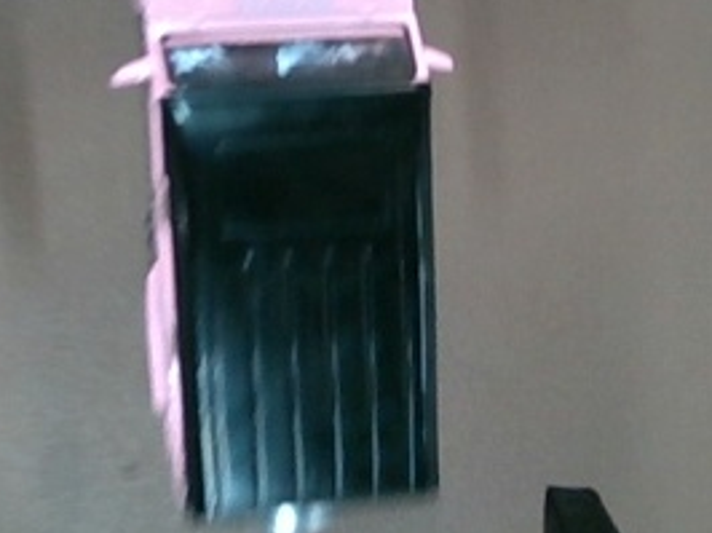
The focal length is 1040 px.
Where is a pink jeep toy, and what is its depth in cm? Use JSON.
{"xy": [285, 68], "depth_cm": 14.5}
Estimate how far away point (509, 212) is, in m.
0.219
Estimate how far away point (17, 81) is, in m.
0.203
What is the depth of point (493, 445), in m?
0.225
